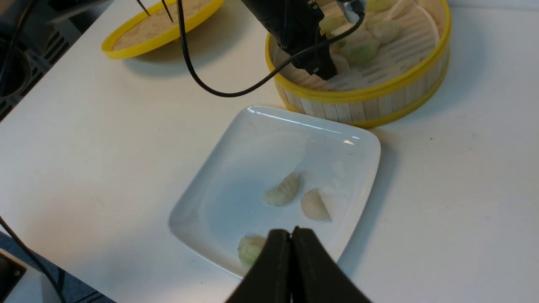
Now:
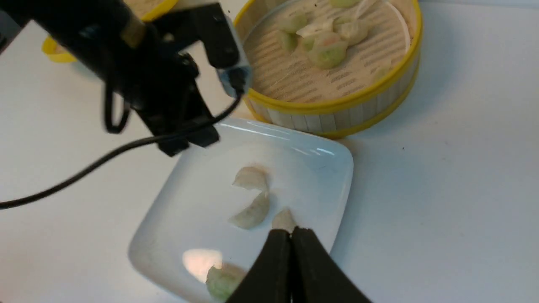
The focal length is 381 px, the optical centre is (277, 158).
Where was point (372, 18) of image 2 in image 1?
[404, 20]
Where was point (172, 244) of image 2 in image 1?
[208, 217]
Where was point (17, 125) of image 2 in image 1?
[77, 112]
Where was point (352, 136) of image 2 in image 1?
[381, 127]
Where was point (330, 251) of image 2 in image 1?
[354, 229]
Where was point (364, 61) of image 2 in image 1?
[394, 58]
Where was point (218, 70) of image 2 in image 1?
moved
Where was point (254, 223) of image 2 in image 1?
[284, 201]
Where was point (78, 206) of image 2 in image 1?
[127, 182]
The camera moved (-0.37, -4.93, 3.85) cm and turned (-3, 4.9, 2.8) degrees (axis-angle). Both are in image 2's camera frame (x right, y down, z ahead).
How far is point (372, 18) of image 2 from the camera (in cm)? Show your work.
Match in image 1: (404, 20)
Lens distortion: small
Without the rotation = (404, 20) rotated by (3, -4.9, -2.8) degrees = (364, -5)
Shift in y = -5 - 18 = -23 px
Pixels from centre = -5 - 158 = -163 px
Depth = (focal length × move down - pixels from centre × move ahead) / shift = (381 × (-4.93) - (-163) × 3.85) / (-23) = (-1878.33 - (-627.55)) / (-23) = -1250.78 / (-23) = 54.4 cm
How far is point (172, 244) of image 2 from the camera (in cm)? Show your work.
Match in image 1: (208, 217)
Lens distortion: small
Without the rotation = (208, 217) rotated by (3, -4.9, -2.8) degrees = (177, 202)
Shift in y = 202 - 244 = -42 px
Pixels from centre = 202 - 158 = 44 px
Depth = (focal length × move down - pixels from centre × move ahead) / shift = (381 × (-4.93) - 44 × 3.85) / (-42) = (-1878.33 - 169.4) / (-42) = -2047.73 / (-42) = 48.8 cm
